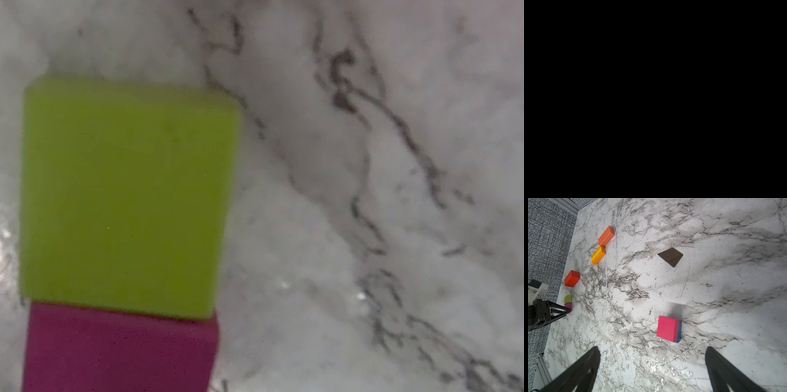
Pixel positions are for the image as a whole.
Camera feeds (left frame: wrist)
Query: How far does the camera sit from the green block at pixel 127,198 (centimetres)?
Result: ~7.2 cm.
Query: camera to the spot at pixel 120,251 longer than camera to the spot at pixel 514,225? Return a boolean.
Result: False
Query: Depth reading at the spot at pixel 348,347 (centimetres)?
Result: ~10.6 cm.
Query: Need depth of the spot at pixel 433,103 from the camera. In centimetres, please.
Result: ~9.3 cm.
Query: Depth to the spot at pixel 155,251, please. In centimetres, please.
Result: ~7.5 cm.
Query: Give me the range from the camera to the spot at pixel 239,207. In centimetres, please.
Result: ~9.2 cm.
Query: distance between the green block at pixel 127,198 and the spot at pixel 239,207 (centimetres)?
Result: ~2.5 cm.
